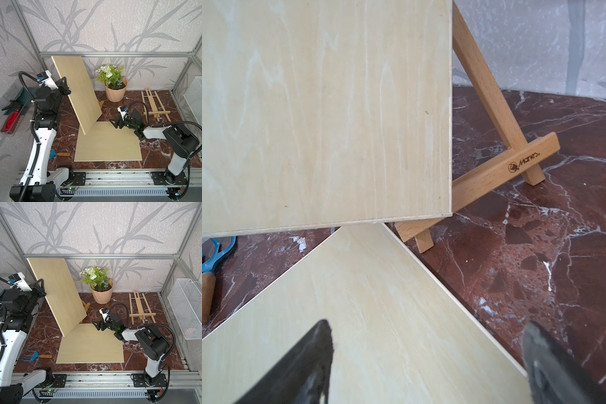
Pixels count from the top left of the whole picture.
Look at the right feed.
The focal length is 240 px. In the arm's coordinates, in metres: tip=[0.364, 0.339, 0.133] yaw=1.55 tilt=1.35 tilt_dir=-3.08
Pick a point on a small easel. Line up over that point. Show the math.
Small easel: pixel (496, 172)
Where the gripper would land: (481, 403)
Gap right in the picture ≈ 0.055 m
Gap up in the picture ≈ 0.163 m
Picture right, in the arm's axes = (cos(yaw), sin(yaw)) = (cos(1.55), sin(1.55)) = (0.021, 1.000)
Picture up, in the arm's axes = (-sin(yaw), cos(yaw)) = (-1.000, 0.021)
Move = gap right × picture right + gap up × picture up = 0.055 × (0.021, 1.000) + 0.163 × (-1.000, 0.021) = (-0.162, 0.058) m
Target = tip + move = (0.364, 0.339) + (-0.162, 0.058) = (0.202, 0.397) m
Distance to move = √((-0.162)² + 0.058²) = 0.172 m
Lined up before moving (within 0.02 m)? 0.172 ≥ 0.02, so no
